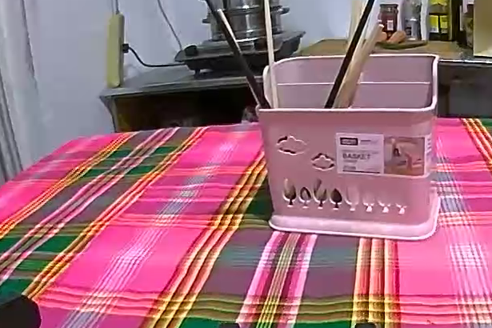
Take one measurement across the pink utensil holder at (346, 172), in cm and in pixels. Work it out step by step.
Real size ≈ 13.8 cm
Edges: (264, 146), (432, 146)
Apparent size = 432 − 264 = 168 px
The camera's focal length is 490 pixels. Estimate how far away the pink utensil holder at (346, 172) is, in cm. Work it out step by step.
Depth = focal length × real size / apparent size = 490 × 13.8 / 168 = 40.2 cm
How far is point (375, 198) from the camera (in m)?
0.400
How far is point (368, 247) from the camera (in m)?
0.388
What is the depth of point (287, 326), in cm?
31.0
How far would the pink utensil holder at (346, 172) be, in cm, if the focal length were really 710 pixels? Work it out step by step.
Depth = focal length × real size / apparent size = 710 × 13.8 / 168 = 58.3 cm
